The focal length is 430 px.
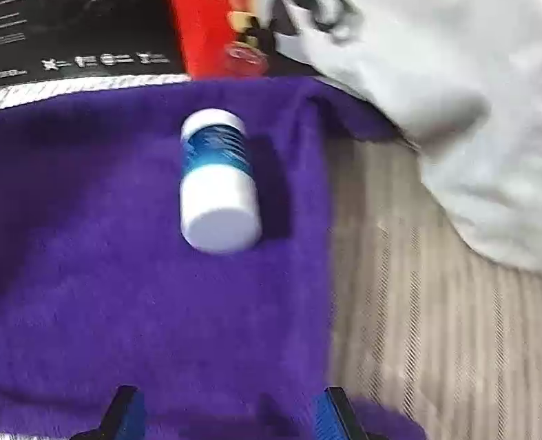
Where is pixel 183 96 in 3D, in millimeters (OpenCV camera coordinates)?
(-53, -79, 255)

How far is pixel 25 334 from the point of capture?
0.185m

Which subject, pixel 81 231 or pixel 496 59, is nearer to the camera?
pixel 496 59

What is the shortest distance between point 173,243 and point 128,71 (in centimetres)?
19.8

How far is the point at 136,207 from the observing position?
0.233 metres

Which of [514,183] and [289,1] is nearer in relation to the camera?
[514,183]

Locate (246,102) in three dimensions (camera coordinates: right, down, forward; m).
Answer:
(-0.014, -0.072, 0.252)

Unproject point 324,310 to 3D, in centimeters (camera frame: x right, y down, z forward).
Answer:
(2.1, 3.4, 15.8)

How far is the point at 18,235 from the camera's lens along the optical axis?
22.5 cm

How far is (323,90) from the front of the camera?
235 millimetres

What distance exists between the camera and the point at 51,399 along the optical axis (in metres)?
0.164

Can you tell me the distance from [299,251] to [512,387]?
123 mm

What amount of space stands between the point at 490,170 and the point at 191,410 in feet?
0.544

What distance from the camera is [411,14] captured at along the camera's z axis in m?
0.165

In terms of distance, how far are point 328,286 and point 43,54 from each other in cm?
33.0

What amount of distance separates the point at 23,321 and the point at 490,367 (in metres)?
0.237

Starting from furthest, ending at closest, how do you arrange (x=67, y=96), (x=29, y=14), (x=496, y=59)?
1. (x=29, y=14)
2. (x=67, y=96)
3. (x=496, y=59)

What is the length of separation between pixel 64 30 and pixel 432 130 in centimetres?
29.7

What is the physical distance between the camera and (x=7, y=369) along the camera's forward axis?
0.173 metres

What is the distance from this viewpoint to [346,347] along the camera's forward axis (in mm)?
184

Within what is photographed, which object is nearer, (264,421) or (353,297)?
(264,421)

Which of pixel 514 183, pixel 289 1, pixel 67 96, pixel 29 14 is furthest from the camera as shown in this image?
pixel 29 14

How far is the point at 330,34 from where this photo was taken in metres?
0.184
